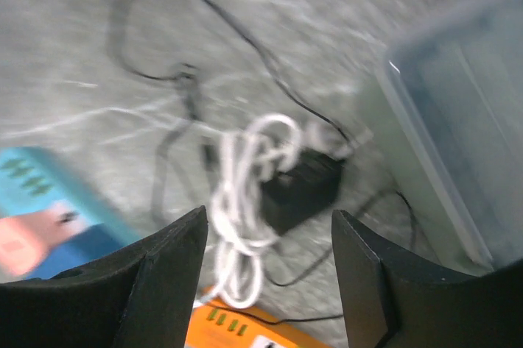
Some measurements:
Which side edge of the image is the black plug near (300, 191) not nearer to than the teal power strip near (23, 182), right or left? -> left
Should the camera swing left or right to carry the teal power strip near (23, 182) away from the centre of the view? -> right
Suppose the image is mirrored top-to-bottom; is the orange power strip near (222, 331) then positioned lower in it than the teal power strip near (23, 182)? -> no
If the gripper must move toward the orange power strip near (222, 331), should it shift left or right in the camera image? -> left
